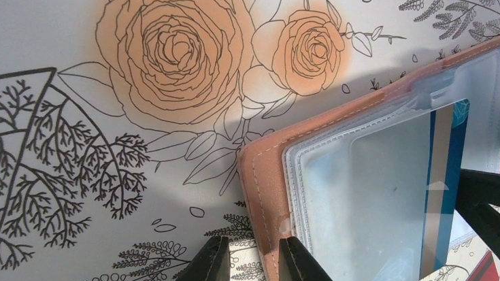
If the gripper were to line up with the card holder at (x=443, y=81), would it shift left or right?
The card holder at (x=443, y=81)? right.
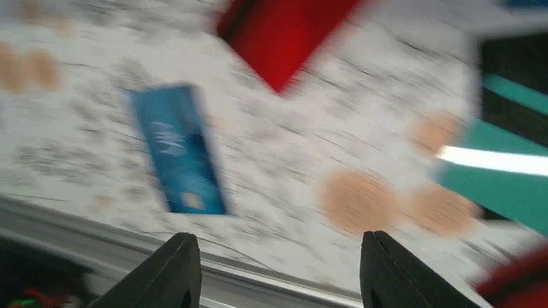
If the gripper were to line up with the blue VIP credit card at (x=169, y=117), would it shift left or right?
The blue VIP credit card at (x=169, y=117)? left.
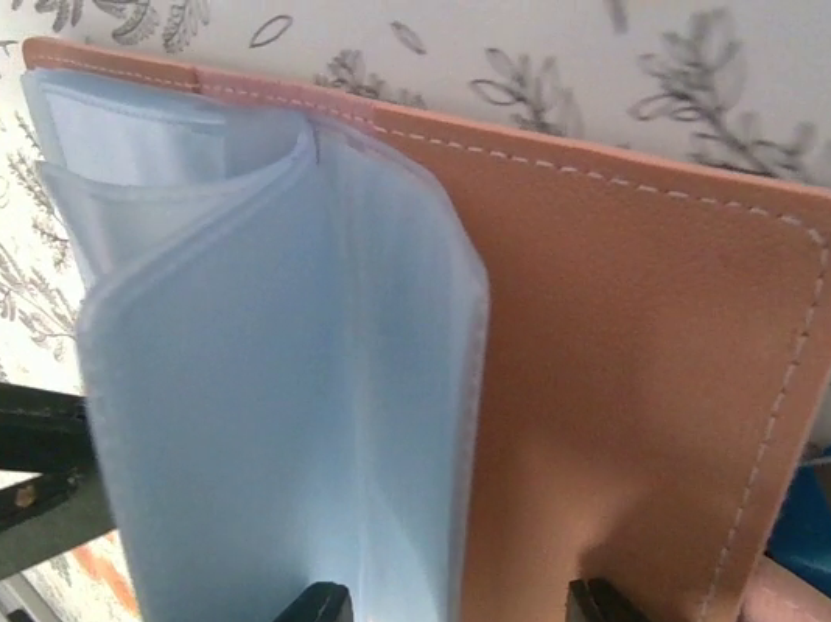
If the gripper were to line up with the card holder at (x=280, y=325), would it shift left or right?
The card holder at (x=280, y=325)? left.
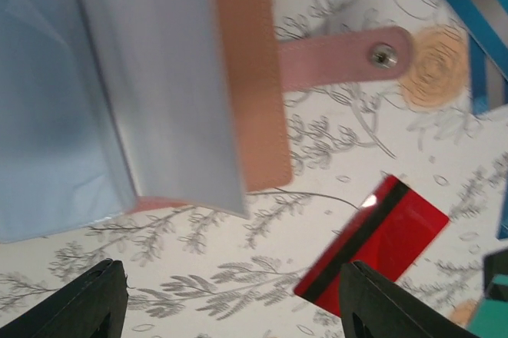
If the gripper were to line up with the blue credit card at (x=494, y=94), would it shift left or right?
The blue credit card at (x=494, y=94)? right.
